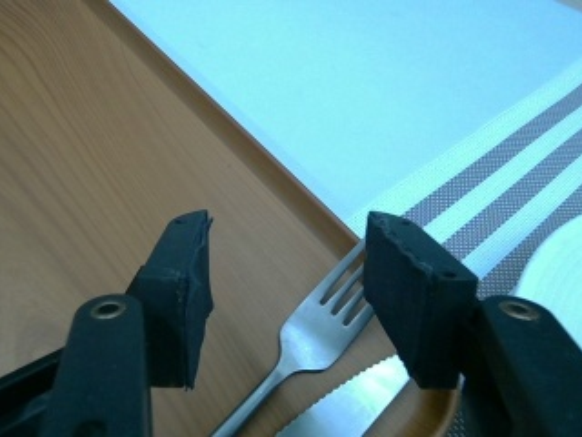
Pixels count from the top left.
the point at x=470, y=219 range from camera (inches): 8
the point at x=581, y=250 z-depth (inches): 6
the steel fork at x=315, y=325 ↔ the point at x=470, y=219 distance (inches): 4
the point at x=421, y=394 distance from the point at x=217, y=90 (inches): 8
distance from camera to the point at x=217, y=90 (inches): 9
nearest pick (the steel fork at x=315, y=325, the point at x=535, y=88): steel fork at x=315, y=325
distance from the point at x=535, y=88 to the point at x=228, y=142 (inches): 9
